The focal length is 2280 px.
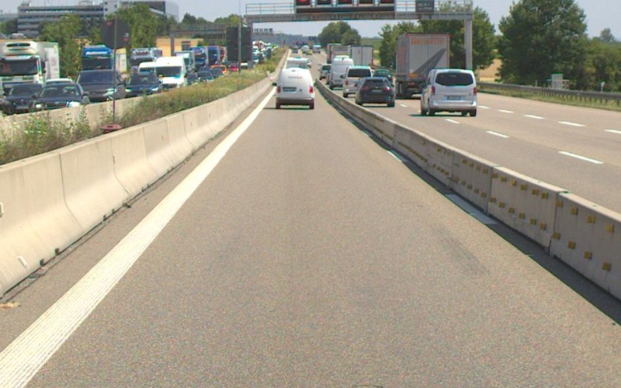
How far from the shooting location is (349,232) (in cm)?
2261

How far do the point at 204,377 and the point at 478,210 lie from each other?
1488cm

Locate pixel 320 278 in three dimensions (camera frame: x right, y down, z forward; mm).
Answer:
(79, 642, 17474)

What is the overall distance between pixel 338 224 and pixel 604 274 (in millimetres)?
6649

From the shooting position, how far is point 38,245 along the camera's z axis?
1760 cm

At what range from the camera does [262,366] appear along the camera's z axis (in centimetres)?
1212

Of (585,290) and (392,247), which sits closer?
(585,290)

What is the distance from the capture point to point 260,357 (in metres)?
12.5

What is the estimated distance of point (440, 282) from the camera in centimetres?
1717

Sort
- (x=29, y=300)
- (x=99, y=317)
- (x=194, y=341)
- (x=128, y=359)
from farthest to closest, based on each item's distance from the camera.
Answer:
1. (x=29, y=300)
2. (x=99, y=317)
3. (x=194, y=341)
4. (x=128, y=359)

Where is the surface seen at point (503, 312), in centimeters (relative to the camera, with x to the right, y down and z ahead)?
(126, 77, 1491)

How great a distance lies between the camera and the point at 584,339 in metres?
13.5

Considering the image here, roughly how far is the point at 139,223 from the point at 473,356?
37.7 feet

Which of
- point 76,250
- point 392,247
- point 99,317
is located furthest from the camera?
point 392,247

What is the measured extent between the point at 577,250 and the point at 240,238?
12.5 feet

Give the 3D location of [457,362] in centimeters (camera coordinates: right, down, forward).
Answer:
(79, 90, 1235)

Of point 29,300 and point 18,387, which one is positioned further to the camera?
point 29,300

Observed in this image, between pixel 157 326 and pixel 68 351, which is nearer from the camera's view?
pixel 68 351

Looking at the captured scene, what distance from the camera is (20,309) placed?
14.9 meters

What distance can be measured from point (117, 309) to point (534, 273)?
422 centimetres

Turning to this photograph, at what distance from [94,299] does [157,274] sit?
2.01 m

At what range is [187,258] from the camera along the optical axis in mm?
19031

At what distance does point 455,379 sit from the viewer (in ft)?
38.3
